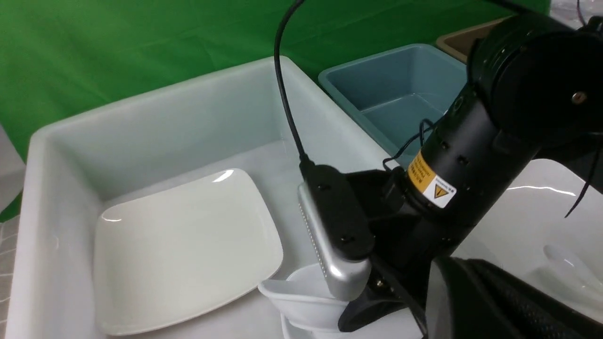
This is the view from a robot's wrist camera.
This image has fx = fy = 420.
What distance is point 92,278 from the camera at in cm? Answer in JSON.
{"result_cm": 54.1}
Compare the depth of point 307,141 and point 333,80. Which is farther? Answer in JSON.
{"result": "point 333,80"}
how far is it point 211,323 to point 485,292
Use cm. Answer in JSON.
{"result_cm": 45.7}
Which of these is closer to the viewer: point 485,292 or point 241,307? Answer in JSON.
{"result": "point 485,292"}
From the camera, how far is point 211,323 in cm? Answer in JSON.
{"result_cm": 50.0}
